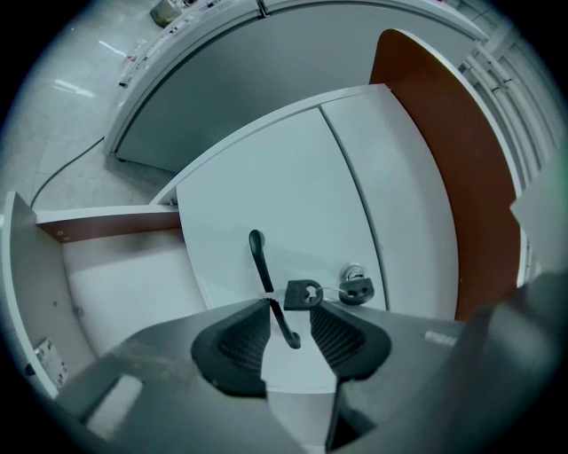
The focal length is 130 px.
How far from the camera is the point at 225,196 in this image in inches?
4.41

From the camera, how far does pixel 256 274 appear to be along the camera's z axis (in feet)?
0.35

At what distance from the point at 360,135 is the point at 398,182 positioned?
0.04 metres

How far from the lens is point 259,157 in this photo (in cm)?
10.2

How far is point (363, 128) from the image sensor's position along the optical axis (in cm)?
8.0

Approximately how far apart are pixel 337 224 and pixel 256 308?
0.284ft

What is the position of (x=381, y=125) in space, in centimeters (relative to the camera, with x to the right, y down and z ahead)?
(7.3, -8.2, 7.6)

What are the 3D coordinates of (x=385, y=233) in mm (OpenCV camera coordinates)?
(68, 3, 81)

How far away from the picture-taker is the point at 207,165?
117mm

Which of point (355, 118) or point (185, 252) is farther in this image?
point (185, 252)

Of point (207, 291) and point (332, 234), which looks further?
point (207, 291)

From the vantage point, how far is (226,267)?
0.12 metres

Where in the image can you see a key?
(303, 293)

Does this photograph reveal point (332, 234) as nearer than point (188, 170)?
Yes

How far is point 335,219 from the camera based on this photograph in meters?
0.09

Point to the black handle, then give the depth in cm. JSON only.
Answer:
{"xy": [256, 258], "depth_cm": 11.1}

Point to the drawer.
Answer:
[116, 293]

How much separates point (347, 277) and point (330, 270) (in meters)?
0.01

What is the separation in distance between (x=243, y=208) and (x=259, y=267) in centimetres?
5.1

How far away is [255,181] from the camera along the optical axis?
0.342 ft
